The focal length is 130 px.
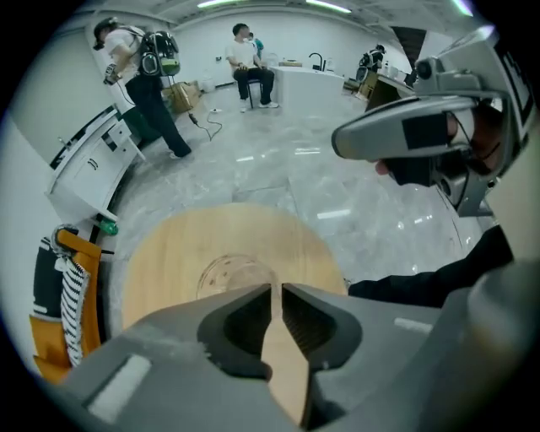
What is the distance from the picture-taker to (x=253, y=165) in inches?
35.96

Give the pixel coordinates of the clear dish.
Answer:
(227, 274)

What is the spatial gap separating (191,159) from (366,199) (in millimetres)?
1475

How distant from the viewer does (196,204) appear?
30.35 inches

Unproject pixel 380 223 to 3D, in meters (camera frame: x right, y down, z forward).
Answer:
(0.725, 0.039, 0.700)

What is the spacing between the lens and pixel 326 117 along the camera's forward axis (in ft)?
4.353

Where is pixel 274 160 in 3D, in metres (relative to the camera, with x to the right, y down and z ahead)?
(0.018, -0.439, 0.937)

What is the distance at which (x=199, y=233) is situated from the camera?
0.716 feet

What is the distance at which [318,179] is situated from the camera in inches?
33.51

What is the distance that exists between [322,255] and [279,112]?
1869 mm

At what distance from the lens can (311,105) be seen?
57.17 inches

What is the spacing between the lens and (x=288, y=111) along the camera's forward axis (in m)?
1.399

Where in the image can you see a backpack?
(160,54)

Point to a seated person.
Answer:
(249, 63)

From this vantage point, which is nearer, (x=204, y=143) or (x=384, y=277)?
(x=384, y=277)

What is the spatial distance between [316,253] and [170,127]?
1457mm

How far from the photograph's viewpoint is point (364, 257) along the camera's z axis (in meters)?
0.621

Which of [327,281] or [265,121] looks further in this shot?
[265,121]

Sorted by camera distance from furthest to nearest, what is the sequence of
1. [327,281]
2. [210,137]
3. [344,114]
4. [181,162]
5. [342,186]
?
[344,114] → [210,137] → [181,162] → [342,186] → [327,281]

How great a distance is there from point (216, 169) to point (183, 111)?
2356mm
